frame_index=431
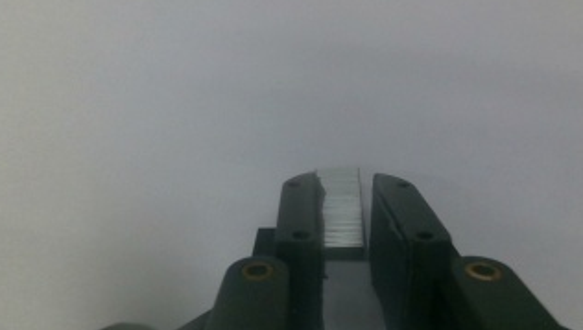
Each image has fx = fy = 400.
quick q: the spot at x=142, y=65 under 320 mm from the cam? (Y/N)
Y

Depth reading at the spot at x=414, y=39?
146 mm

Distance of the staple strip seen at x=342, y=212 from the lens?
93 mm

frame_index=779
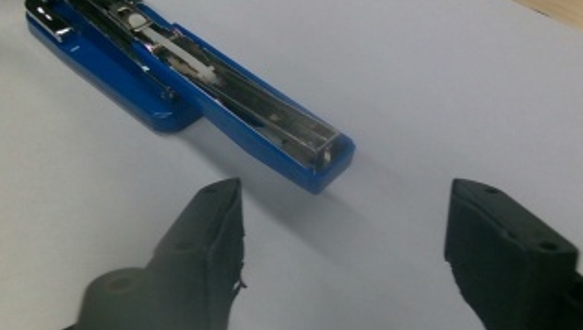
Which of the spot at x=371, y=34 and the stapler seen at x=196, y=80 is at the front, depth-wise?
the stapler seen at x=196, y=80

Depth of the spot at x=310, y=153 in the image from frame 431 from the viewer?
124 mm

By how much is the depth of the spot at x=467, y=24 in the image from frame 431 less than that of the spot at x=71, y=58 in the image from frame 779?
67 mm

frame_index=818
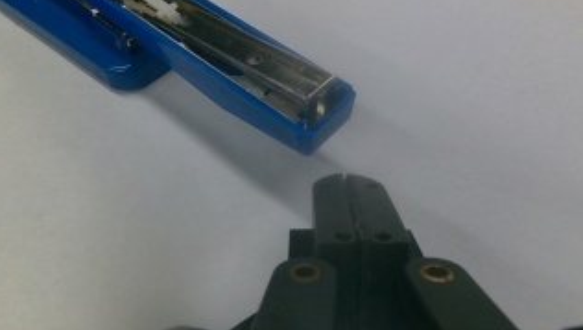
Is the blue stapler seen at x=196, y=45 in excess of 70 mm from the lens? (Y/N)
Y

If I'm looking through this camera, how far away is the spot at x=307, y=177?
145 mm

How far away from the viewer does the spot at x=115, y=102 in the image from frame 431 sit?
139 mm

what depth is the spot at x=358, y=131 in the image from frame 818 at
157 mm

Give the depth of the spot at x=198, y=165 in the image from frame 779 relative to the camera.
187 mm

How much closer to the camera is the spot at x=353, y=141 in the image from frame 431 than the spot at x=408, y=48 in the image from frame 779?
119 mm

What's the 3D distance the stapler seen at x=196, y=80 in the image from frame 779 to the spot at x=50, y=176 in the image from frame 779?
78 mm

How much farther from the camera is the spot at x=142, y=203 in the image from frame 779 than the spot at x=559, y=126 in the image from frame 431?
49 mm

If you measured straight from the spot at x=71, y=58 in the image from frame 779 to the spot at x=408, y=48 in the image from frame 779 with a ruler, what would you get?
189 mm

